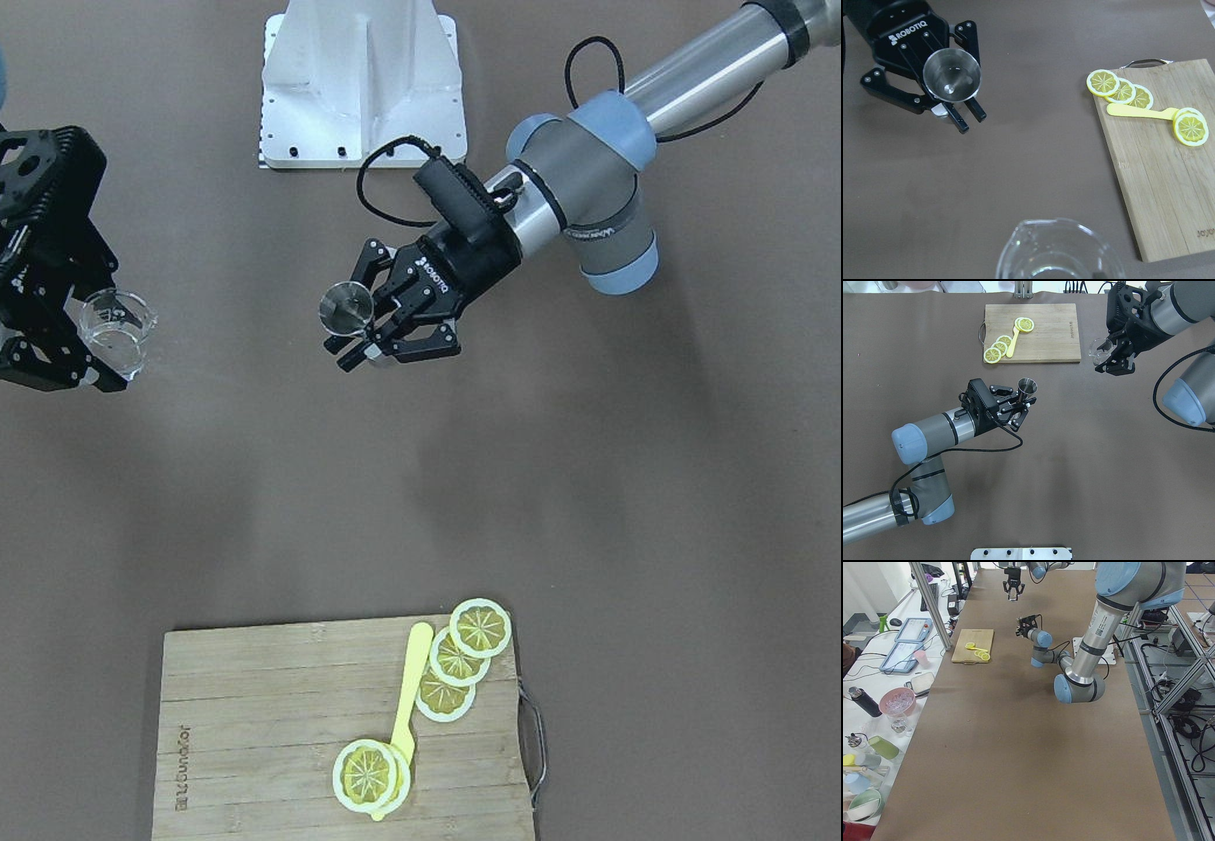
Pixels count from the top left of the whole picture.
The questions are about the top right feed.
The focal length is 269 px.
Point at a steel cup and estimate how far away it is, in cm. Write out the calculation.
Pixel: (952, 73)
Endpoints: (923, 75), (981, 75)
Span in pixels = 981 - 923 = 58 px
Actual span ≈ 5.0 cm
Distance = focal length * actual span / span in pixels = 269 * 5.0 / 58 = 23.2 cm
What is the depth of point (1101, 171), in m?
0.44
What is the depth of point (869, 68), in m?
0.50
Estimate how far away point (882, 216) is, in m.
0.40
